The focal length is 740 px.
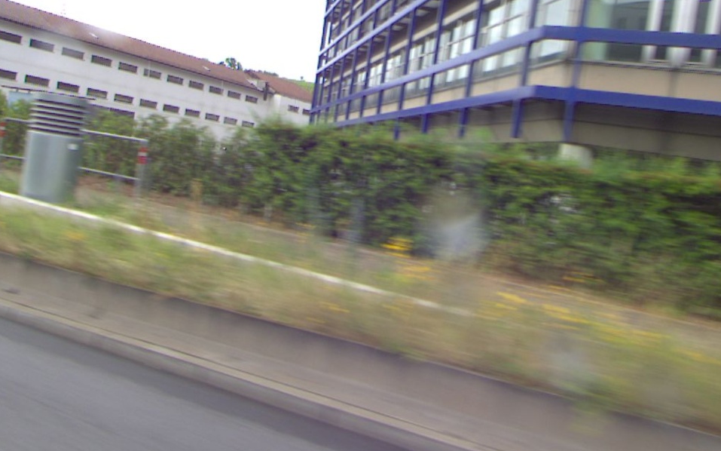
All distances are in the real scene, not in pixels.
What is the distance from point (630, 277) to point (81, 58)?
240 ft

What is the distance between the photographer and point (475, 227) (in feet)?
40.2

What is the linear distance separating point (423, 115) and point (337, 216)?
1084 cm

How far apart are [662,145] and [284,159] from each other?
7.79 meters

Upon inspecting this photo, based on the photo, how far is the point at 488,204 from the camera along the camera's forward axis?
38.6ft

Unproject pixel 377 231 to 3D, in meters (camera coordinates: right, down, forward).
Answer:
(0.28, 0.10, 12.95)

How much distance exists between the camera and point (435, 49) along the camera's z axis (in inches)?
911

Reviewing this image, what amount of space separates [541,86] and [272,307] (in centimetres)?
1259

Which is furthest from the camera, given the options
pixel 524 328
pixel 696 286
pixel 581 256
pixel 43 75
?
pixel 43 75

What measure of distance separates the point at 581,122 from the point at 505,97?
6.30 feet

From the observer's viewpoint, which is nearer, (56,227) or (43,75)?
(56,227)

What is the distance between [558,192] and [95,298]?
6.96 metres

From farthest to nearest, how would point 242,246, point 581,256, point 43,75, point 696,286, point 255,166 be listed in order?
1. point 43,75
2. point 255,166
3. point 581,256
4. point 696,286
5. point 242,246

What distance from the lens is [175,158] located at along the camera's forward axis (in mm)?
15579

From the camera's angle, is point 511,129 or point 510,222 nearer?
point 510,222

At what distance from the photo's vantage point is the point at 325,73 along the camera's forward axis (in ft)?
156

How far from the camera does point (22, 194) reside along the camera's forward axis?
427 inches

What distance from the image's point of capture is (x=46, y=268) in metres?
7.24

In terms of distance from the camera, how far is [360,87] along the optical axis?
38675mm

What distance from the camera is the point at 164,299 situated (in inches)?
253

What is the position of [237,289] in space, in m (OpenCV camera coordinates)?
(-1.05, 0.52, 6.35)

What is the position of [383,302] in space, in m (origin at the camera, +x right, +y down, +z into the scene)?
(0.21, 0.68, 6.93)

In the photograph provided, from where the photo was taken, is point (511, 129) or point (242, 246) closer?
point (242, 246)
